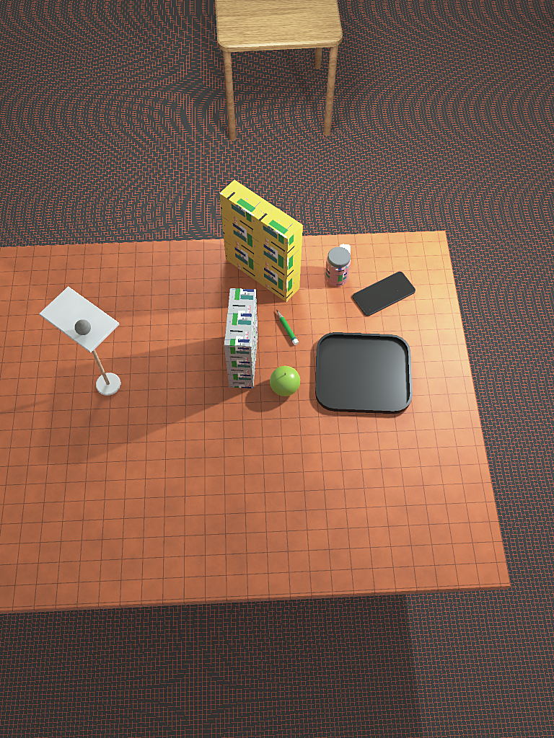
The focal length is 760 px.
**Is the box @ <261, 240> nearer to the camera than the ball @ <82, 327>, or the other way round?**
Pretty sure it's the ball.

**Guess how far the jar @ <337, 266> is from the lens.**
Its depth is about 1.9 m.

**Camera distance of the surface at <522, 230>?**
About 2.8 m.

**Next: the surface at <192, 290> or the surface at <218, 231>, which is closer to the camera?**
It's the surface at <192, 290>.

**Give me the depth of the surface at <48, 325>.**
I'd estimate 1.9 m.

**What's the depth of the surface at <156, 83> in this frame?**
The depth is 3.2 m.

**Judging from the image, how far is the ball @ <82, 327> from the jar @ <337, 266>?**
Roughly 0.7 m in a straight line.

